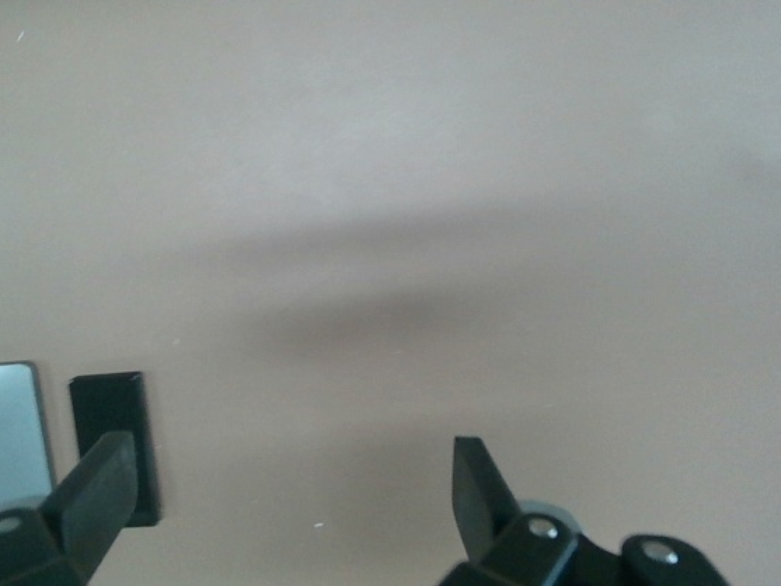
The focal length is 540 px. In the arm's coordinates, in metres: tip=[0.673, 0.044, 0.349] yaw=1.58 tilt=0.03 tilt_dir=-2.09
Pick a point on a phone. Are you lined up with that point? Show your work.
Phone: at (114, 404)
Spot straight below the gripper: (332, 278)
Error right in the picture ≈ -0.213 m
Error up in the picture ≈ -0.121 m
Picture right, in the arm's axes = (cos(yaw), sin(yaw)) = (cos(1.58), sin(1.58)) = (-0.009, 1.000)
Picture up, in the arm's axes = (-sin(yaw), cos(yaw)) = (-1.000, -0.009)
Move = error right × picture right + error up × picture up = -0.213 × (-0.009, 1.000) + (-0.121) × (-1.000, -0.009) = (0.123, -0.212) m
New position = tip + move = (0.673, 0.044) + (0.123, -0.212) = (0.796, -0.168) m
Length of the move = √(0.123² + (-0.212)²) = 0.245 m
Lined up (within 0.02 m)? 0.245 ≥ 0.02, so no
